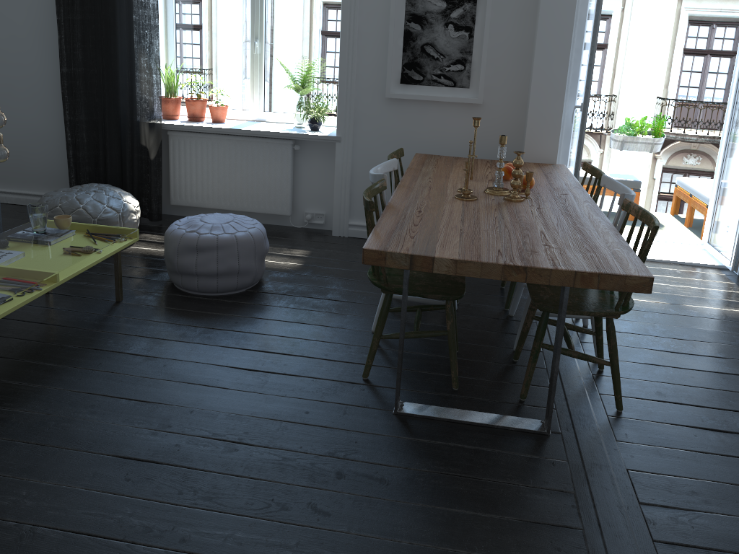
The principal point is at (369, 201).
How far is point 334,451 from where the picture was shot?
90.7 inches

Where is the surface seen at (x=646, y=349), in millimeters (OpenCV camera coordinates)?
(1418, 758, 3247)

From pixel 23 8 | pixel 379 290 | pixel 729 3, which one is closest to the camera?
pixel 379 290

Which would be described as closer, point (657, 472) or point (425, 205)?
point (657, 472)

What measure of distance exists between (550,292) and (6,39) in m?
4.54

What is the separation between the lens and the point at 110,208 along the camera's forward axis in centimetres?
424

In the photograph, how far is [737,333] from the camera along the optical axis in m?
3.49

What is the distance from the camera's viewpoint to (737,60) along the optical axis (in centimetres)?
464

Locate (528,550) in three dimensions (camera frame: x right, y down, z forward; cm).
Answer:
(48, 104, 190)

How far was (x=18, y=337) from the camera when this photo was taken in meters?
3.02

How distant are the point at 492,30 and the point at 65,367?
10.8 feet

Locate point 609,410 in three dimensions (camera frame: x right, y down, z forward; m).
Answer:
(1.01, 0.88, 2.67)

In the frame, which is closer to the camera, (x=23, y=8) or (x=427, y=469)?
(x=427, y=469)

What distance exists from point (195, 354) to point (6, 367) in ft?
2.59

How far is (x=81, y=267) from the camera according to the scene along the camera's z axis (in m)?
2.98

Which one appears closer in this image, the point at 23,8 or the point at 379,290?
the point at 379,290

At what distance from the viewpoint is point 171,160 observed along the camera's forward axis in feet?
16.4

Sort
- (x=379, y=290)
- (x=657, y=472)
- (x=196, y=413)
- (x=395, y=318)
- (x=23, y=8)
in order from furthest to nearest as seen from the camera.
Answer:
(x=23, y=8), (x=379, y=290), (x=395, y=318), (x=196, y=413), (x=657, y=472)

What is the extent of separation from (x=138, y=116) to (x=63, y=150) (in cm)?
80

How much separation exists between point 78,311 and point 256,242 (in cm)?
100

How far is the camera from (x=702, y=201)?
537cm

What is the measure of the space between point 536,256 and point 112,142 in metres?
3.67

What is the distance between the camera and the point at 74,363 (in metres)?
2.82
